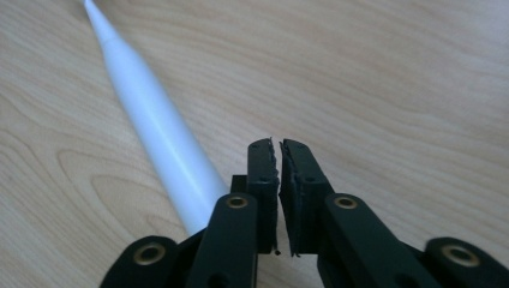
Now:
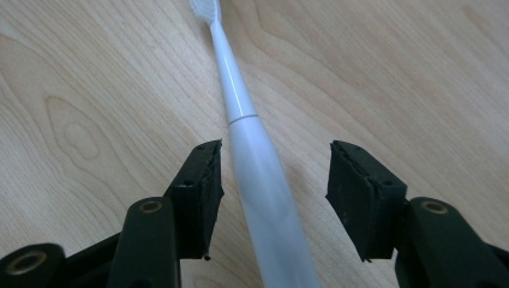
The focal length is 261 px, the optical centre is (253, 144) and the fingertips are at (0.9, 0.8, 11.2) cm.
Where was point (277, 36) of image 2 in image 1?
[144, 5]
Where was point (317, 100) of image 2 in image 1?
[180, 33]
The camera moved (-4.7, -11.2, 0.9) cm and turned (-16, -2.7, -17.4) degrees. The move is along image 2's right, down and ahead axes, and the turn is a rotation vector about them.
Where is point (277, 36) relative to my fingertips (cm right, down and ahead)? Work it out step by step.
Match in image 1: (144, 5)
Lens distortion: small
Without the rotation = (144, 5) rotated by (16, 2.7, 17.4) degrees = (203, -138)
Shift in y = -138 − 36 = -174 px
Pixels from centre = -138 − 144 = -282 px
Depth = (focal length × move down − pixels from centre × move ahead) / shift = (261 × (-11.2) − (-282) × 0.9) / (-174) = (-2923.2 − (-253.8)) / (-174) = -2669.4 / (-174) = 15.3 cm
Right of the camera = (x − centre x) × depth / focal length = (277 − 253) × 15.3 / 261 = 1.4 cm
Down from the camera = (y − centre y) × depth / focal length = (36 − 144) × 15.3 / 261 = -6.3 cm
From the fingertips = (right, down, depth) − fingertips = (1.4, -6.3, 15.3) − (0.9, 0.8, 11.2) = (0.5, -7.1, 4.1) cm
Between the fingers? no
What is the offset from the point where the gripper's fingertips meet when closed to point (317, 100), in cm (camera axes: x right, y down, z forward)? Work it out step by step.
Match in image 1: (180, 33)
Lens distortion: small
Without the rotation = (180, 33) rotated by (16, 2.7, 17.4) degrees = (236, -84)
Shift in y = -84 − 100 = -184 px
Pixels from centre = -84 − 144 = -228 px
Depth = (focal length × move down − pixels from centre × move ahead) / shift = (261 × (-11.2) − (-228) × 0.9) / (-184) = (-2923.2 − (-205.2)) / (-184) = -2718 / (-184) = 14.8 cm
Right of the camera = (x − centre x) × depth / focal length = (317 − 253) × 14.8 / 261 = 3.6 cm
Down from the camera = (y − centre y) × depth / focal length = (100 − 144) × 14.8 / 261 = -2.5 cm
From the fingertips = (right, down, depth) − fingertips = (3.6, -2.5, 14.8) − (0.9, 0.8, 11.2) = (2.7, -3.3, 3.6) cm
Between the fingers? no
